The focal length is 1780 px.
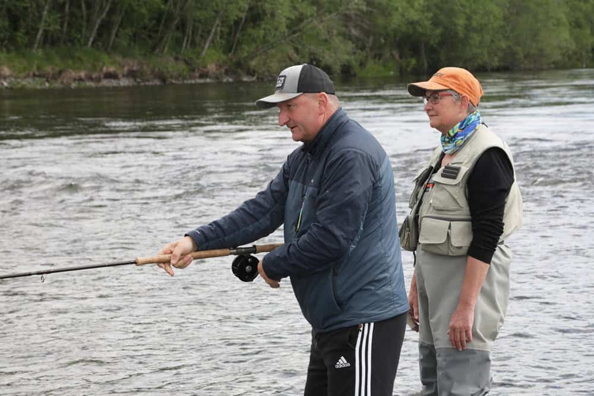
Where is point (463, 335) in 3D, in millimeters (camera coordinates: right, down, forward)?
(675, 556, 7220)

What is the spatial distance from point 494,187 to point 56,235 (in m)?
12.5

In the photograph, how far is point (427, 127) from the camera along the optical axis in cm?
4094

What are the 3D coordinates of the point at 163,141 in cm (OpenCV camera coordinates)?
(-283, -119, 3769)

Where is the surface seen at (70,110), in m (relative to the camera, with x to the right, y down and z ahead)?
(-7.18, -2.78, 56.43)

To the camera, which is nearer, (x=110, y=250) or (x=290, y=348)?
(x=290, y=348)

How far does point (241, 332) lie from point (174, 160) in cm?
1929

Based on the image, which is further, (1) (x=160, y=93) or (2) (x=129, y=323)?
(1) (x=160, y=93)

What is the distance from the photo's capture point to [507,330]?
39.6 ft

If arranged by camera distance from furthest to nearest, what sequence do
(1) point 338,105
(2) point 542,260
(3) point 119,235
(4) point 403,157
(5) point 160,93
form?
(5) point 160,93
(4) point 403,157
(3) point 119,235
(2) point 542,260
(1) point 338,105

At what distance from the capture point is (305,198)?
656cm

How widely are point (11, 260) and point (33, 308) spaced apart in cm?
340

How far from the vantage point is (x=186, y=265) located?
23.3 feet

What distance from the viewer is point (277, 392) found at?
32.9ft

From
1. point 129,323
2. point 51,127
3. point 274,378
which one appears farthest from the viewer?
point 51,127

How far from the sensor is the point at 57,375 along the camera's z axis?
10674 mm

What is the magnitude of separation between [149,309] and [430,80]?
609 centimetres

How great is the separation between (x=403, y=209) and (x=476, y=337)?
13.9 metres

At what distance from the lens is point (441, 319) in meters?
7.41

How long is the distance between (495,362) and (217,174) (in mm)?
17361

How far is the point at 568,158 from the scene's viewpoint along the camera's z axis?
28797 millimetres

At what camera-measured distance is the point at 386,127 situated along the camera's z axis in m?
41.6

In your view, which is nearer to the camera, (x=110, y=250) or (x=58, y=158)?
(x=110, y=250)
